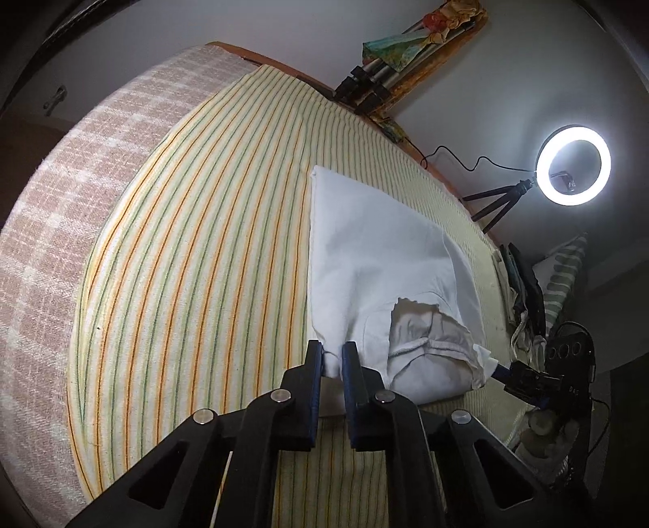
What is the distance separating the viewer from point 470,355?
175 millimetres

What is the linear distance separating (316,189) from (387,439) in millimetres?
191

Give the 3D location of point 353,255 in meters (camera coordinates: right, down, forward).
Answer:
(0.019, -0.018, 0.180)

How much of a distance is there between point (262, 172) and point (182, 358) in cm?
15.1

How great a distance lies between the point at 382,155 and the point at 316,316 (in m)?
0.29

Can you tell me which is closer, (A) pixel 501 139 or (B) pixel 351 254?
(B) pixel 351 254

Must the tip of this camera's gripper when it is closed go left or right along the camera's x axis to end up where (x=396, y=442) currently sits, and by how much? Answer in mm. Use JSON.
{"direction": "right", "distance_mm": 19}

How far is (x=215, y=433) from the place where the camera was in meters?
0.06

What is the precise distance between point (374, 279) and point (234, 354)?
4.14 inches

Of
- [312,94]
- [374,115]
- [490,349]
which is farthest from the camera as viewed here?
[374,115]

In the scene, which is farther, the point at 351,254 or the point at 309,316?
the point at 351,254

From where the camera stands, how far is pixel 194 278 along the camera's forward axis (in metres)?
0.13

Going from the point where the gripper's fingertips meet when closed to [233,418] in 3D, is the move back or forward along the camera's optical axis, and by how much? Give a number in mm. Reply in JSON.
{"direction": "back", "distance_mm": 61}

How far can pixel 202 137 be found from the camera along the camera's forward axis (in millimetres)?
162

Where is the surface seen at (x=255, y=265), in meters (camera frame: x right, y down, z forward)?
(-0.045, -0.010, 0.154)

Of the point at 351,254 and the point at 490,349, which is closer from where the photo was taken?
the point at 351,254

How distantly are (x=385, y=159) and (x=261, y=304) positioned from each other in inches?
12.04

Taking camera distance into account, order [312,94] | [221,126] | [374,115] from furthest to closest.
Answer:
[374,115]
[312,94]
[221,126]

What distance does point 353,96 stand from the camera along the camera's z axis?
346mm

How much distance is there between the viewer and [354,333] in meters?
0.14

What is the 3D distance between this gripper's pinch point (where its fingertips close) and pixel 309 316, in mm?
33

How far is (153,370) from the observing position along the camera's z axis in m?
0.10

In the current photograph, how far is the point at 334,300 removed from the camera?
0.499ft

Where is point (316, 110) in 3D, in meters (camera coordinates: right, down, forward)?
(-0.014, -0.228, 0.280)

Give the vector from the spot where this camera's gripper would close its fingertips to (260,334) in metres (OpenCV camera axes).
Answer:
(-0.038, -0.003, 0.008)

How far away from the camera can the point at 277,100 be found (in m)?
0.24

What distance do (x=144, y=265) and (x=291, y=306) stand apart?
95 mm
